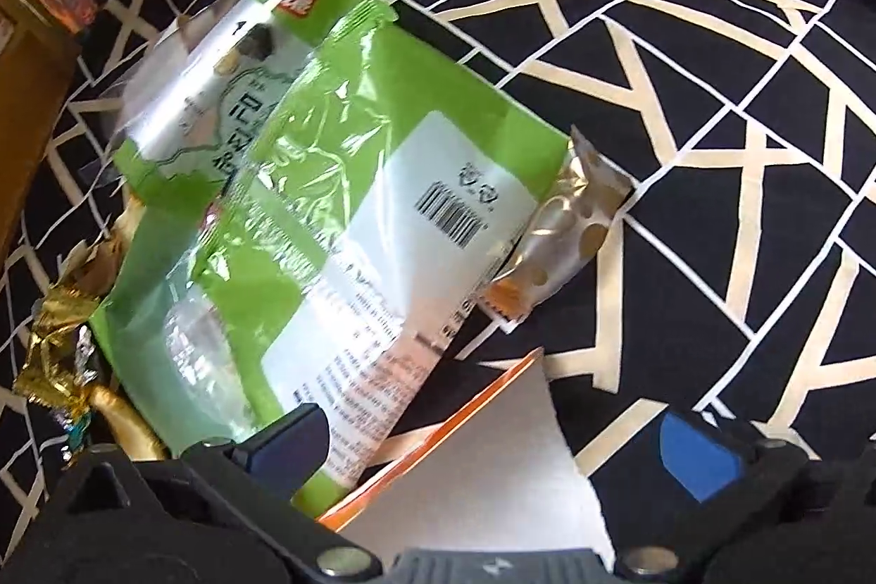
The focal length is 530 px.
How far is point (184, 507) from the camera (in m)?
0.07
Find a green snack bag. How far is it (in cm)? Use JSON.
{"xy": [202, 94], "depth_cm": 19.4}
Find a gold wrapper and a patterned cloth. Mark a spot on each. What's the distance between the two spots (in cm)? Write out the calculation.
Gold wrapper: at (566, 234), depth ≈ 18.8 cm
Patterned cloth: at (722, 27), depth ≈ 22.9 cm
Offset across the image ≈ 14.5 cm
Depth offset = 22.9 − 18.8 = 4.1 cm
Total distance = √(offset across the image² + depth offset²) = √(14.5² + 4.1²) = 15.1 cm
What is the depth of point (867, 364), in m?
0.17
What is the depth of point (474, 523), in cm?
18.5
